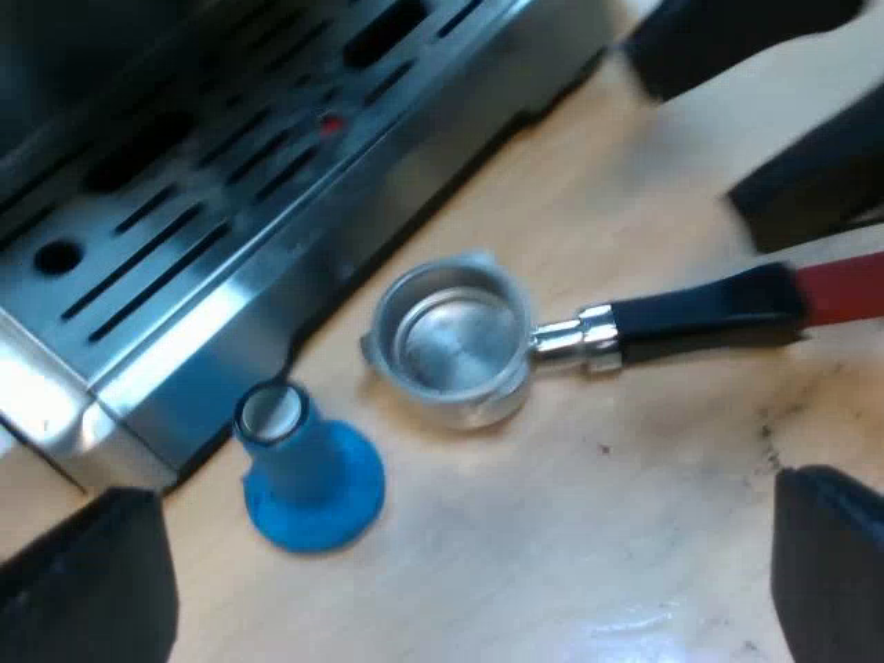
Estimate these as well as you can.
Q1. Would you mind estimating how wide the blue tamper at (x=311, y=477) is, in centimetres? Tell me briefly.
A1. Looks like 4.8 cm.

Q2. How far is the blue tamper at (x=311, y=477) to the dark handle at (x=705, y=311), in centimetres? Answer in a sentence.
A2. They're about 15.5 cm apart.

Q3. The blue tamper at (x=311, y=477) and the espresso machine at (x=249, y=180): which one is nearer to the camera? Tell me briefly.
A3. Going with the blue tamper.

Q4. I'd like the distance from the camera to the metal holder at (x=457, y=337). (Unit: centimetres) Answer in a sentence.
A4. The depth is 32.2 cm.

